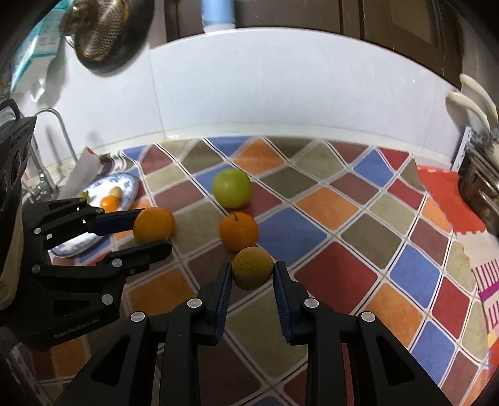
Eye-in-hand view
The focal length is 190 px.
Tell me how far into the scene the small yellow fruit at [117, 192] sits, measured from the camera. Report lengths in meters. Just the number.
0.266

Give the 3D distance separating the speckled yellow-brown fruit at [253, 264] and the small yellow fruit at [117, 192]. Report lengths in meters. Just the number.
0.288

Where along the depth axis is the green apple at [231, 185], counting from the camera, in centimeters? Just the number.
22.5

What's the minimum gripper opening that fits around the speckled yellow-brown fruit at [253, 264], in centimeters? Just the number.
2.7

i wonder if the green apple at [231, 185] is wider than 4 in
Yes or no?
No

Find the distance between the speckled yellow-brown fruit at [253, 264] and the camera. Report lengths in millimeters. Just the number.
106

